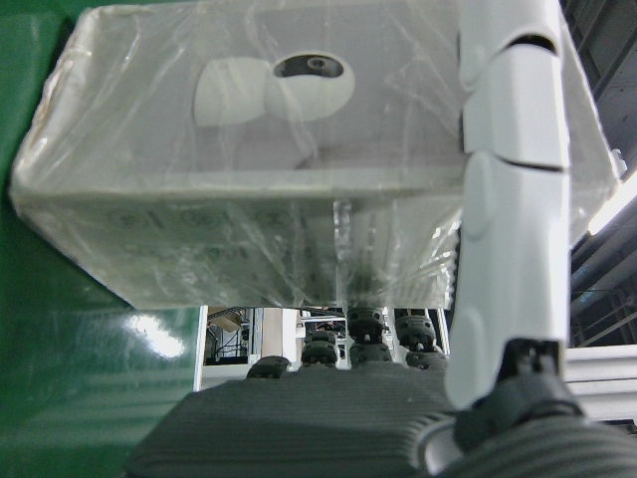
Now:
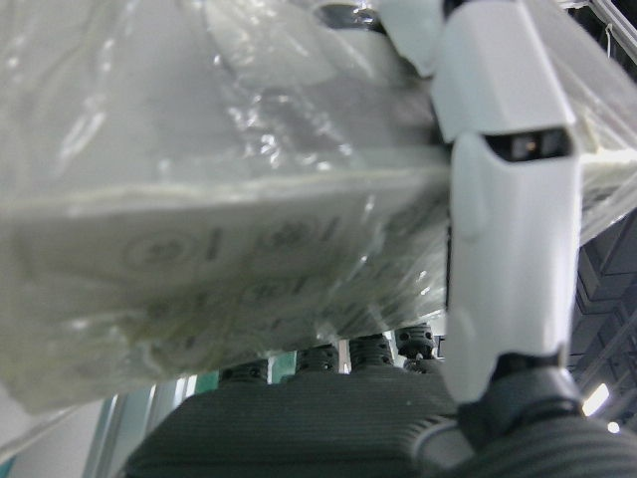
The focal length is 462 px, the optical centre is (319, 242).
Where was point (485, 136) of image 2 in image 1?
moved
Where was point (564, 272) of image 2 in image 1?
moved
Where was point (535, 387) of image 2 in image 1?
on the gripper
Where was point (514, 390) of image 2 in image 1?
on the gripper
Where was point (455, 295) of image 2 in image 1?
moved
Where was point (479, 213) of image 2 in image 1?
moved
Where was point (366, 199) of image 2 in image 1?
moved
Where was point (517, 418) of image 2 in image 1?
on the gripper
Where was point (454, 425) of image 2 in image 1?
on the gripper
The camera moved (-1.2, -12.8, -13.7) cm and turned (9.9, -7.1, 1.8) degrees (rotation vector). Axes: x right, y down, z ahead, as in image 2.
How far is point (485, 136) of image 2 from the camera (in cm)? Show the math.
In image 1: it moved, so can't triangulate
Depth by eye ~ 7.1 cm
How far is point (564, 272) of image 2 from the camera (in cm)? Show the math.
In image 1: it moved, so can't triangulate
Depth by eye ~ 7.0 cm
